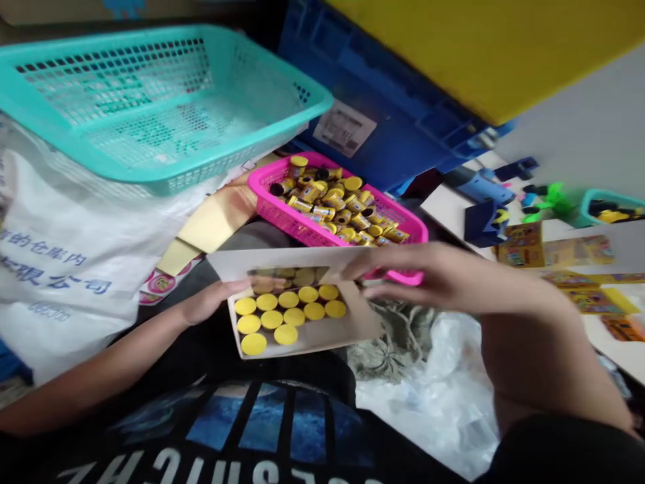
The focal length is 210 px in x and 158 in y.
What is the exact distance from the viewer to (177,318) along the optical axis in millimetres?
225

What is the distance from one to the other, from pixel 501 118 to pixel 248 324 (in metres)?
0.484

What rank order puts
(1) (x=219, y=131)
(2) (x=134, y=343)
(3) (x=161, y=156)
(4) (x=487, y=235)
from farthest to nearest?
(4) (x=487, y=235)
(1) (x=219, y=131)
(3) (x=161, y=156)
(2) (x=134, y=343)

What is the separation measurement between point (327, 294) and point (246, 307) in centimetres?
12.6

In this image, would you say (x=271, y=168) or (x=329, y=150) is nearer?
(x=271, y=168)

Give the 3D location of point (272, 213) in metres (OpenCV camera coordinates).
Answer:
(-0.092, -0.068, 0.374)

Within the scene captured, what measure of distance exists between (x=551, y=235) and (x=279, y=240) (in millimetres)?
704

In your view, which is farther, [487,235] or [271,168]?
[487,235]

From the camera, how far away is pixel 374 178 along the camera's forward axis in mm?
529

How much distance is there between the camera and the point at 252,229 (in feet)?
1.219

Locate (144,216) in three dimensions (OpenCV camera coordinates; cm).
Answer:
(-22.0, -4.2, 22.8)

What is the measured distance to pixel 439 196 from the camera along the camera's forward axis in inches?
26.47

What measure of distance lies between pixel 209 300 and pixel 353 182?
0.368 metres

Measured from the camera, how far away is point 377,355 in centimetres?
57.2

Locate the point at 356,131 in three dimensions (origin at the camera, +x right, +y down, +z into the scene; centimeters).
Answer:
(6.0, -28.0, 42.7)

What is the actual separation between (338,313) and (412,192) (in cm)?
88.8

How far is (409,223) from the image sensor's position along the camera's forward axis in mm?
516

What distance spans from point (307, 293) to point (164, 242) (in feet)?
0.762

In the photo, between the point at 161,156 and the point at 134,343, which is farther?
the point at 161,156

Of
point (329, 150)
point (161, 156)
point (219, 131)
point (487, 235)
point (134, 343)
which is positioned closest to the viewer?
point (134, 343)

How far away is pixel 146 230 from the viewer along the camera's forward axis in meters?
0.231

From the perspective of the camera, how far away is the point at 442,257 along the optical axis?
0.166 meters

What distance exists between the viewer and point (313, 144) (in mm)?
490
